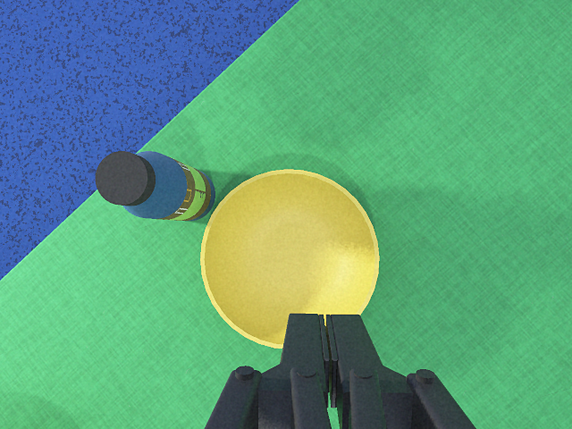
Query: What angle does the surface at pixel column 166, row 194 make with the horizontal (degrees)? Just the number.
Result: 73
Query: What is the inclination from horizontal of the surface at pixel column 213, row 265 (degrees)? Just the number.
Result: 67
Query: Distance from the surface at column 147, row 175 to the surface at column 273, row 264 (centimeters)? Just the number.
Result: 15.3
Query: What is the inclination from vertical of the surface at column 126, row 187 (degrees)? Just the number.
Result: 90
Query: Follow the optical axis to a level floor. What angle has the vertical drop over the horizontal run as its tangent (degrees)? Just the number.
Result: 84
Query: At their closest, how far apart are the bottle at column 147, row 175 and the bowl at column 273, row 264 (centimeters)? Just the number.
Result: 1.2
